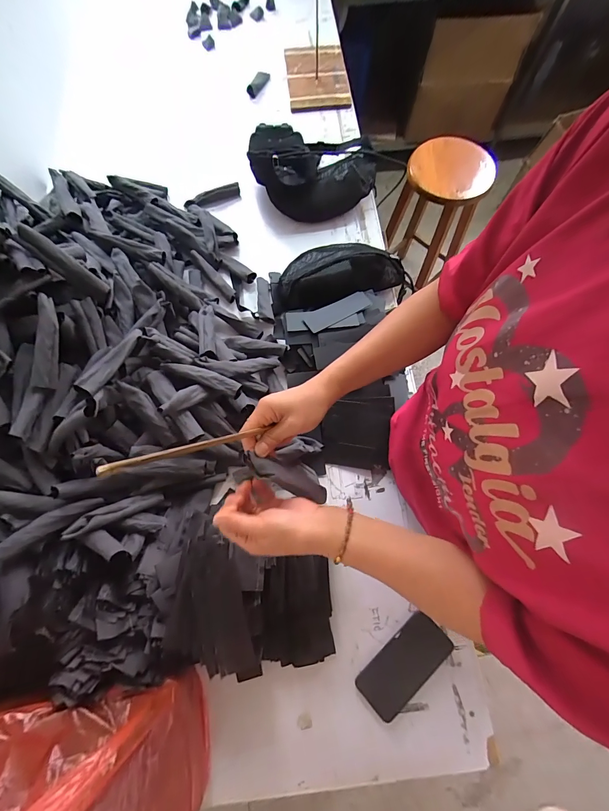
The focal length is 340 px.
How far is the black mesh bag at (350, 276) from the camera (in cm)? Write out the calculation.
Edges: (275, 294), (411, 278)
Physical size parallel to the image plane ≈ 31.7 cm
Size in pixels = √((411 − 275)² + (294 − 278)²) = 137 px
Distance from the camera = focal length × physical size ÷ size in pixels = 340 × 31.7 ÷ 137 = 78.7 cm
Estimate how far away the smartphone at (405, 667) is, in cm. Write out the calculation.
Edges: (439, 627), (369, 704)
Physical size parallel to the image plane ≈ 17.5 cm
Size in pixels = √((439 − 369)² + (704 − 627)²) = 104 px
Distance from the camera = focal length × physical size ÷ size in pixels = 340 × 17.5 ÷ 104 = 57.2 cm
